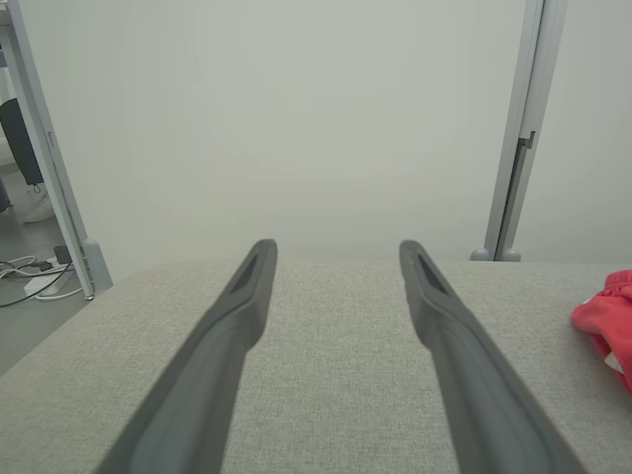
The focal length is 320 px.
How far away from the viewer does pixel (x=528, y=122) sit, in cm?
around 57.9 centimeters

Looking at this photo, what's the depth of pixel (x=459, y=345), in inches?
around 2.6 inches

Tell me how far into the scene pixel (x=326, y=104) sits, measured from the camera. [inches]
around 24.7 inches

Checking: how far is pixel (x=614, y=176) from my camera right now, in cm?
around 58.5 centimeters

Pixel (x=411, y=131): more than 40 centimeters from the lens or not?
yes

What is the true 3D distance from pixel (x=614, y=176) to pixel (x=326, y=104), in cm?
around 60.5 centimeters

